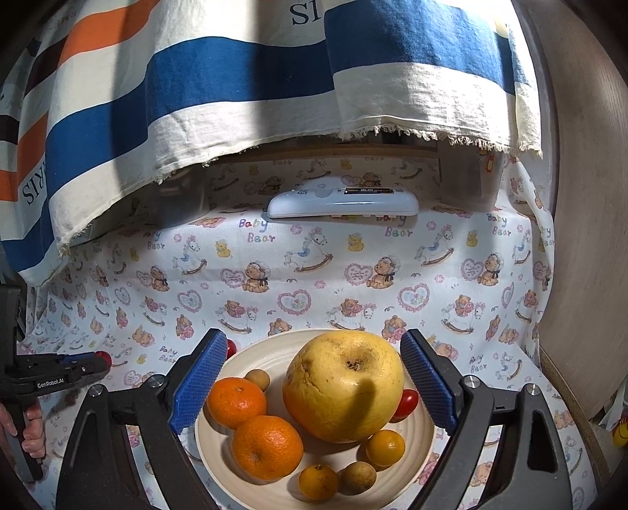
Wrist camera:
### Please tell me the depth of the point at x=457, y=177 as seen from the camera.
22.3cm

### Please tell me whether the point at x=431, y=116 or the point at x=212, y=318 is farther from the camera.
The point at x=212, y=318

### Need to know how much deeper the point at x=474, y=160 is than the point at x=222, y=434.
4.2cm

